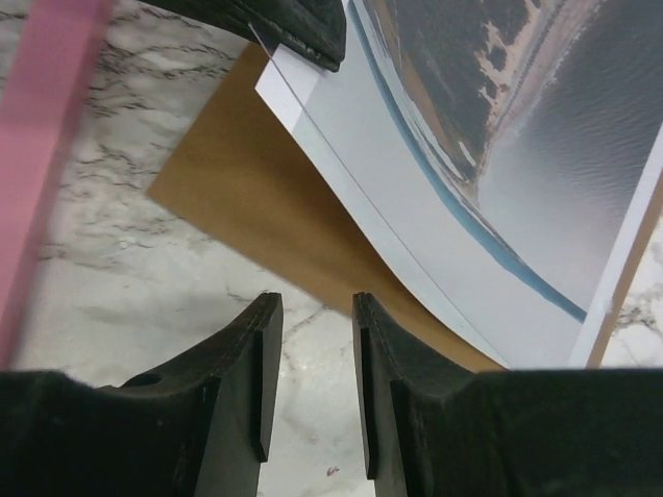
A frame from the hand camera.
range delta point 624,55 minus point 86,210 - 11.9 centimeters.
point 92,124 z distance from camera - 17.4 centimeters.
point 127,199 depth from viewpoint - 18.0 centimeters.
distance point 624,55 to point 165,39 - 31.1 centimeters.
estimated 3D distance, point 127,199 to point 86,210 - 1.7 centimeters.
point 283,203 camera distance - 20.2 centimeters.
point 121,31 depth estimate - 17.7 centimeters.
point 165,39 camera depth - 18.4 centimeters.
